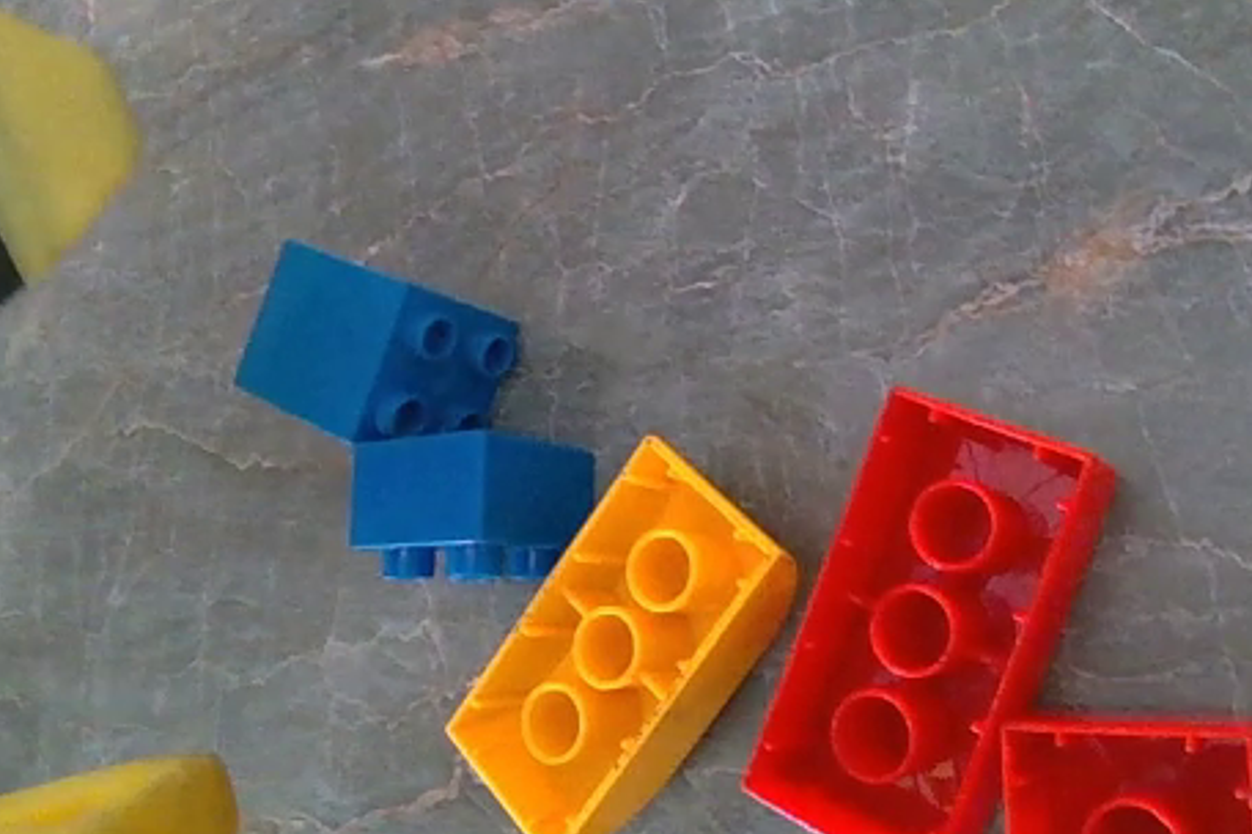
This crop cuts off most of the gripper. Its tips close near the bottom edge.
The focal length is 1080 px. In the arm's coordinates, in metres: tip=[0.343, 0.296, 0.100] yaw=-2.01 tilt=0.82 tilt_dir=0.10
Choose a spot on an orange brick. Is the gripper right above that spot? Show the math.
Orange brick: pixel (624, 648)
Going straight down, the gripper lands at: (986, 754)
Error right in the picture ≈ -0.063 m
Error up in the picture ≈ 0.015 m
Picture right, in the arm's axes = (cos(yaw), sin(yaw)) = (cos(-2.01), sin(-2.01)) = (-0.425, -0.905)
Picture up, in the arm's axes = (-sin(yaw), cos(yaw)) = (0.905, -0.425)
Move = error right × picture right + error up × picture up = -0.063 × (-0.425, -0.905) + 0.015 × (0.905, -0.425) = (0.040, 0.051) m
Goal = tip + move = (0.343, 0.296) + (0.040, 0.051) = (0.383, 0.347) m
Distance to move = √(0.040² + 0.051²) = 0.065 m
Lined up (within 0.02 m)? 0.065 ≥ 0.02, so no
